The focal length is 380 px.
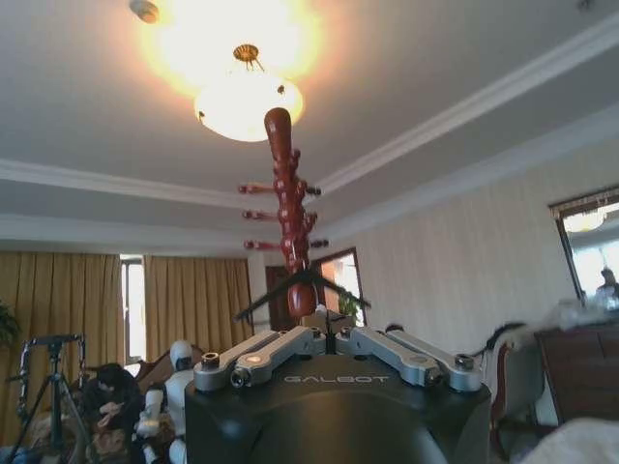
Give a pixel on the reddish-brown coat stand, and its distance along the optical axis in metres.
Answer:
[282,184], 1.127 metres

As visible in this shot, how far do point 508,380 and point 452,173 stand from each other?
2061mm

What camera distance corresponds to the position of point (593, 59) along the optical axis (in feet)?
7.63

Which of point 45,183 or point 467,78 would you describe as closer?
point 467,78

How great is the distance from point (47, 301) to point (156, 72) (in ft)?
11.30

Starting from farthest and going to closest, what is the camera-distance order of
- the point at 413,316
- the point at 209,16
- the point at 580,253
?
the point at 413,316 > the point at 580,253 > the point at 209,16

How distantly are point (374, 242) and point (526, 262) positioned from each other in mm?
1822

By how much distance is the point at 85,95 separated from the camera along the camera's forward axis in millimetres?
2285

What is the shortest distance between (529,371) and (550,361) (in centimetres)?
28.0

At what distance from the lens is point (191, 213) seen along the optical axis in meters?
4.24

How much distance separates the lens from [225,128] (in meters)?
2.04

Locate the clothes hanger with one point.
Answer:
[278,291]

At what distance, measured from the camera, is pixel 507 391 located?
279.6cm

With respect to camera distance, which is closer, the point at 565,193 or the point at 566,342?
the point at 566,342

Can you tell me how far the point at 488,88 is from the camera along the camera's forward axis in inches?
106.74

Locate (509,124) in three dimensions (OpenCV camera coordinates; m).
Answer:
(1.648, -0.889, 3.024)

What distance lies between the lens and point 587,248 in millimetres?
3018

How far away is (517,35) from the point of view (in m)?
2.22

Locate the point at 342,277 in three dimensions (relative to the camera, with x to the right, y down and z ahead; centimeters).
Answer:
(52.9, 60.1, 524.7)
